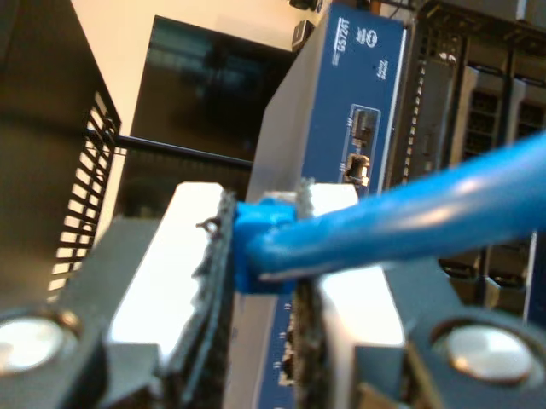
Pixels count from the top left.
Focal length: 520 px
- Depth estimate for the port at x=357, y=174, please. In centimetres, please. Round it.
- 27 centimetres
